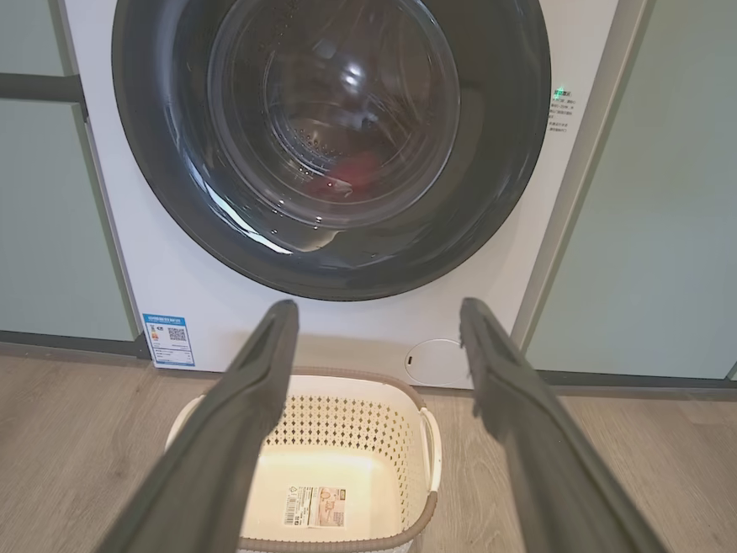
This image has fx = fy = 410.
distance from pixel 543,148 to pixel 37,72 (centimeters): 61.5
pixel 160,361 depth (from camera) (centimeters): 75.0
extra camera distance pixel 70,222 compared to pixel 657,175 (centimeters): 7.8
